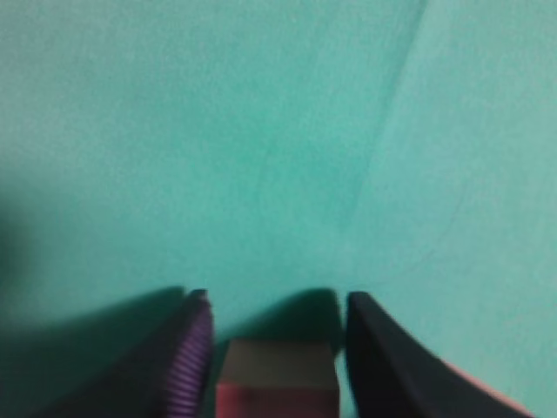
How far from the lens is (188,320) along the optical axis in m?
0.096

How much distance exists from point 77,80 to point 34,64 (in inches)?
0.58

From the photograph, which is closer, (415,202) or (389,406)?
(389,406)

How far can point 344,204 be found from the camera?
0.434 ft

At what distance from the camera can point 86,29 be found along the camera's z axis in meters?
0.135

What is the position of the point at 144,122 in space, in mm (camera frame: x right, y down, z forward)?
(-43, -22, 135)

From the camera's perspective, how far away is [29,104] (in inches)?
5.37

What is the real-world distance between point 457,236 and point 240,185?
6.9 cm

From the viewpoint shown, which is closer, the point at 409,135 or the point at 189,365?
the point at 189,365

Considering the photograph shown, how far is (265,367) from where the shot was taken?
114 millimetres

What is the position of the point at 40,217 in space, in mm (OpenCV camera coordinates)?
(-76, 8, 137)

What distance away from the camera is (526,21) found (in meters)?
0.126

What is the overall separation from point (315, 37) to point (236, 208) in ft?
0.190

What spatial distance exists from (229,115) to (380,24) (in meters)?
0.053

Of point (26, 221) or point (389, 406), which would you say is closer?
point (389, 406)

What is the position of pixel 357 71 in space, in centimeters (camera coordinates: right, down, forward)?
(2.3, -3.7, 13.1)

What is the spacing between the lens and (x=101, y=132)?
13.6 centimetres

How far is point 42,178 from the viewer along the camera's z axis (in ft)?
0.449

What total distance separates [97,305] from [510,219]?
131mm

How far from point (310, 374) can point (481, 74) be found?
0.099 metres

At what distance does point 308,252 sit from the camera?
133mm
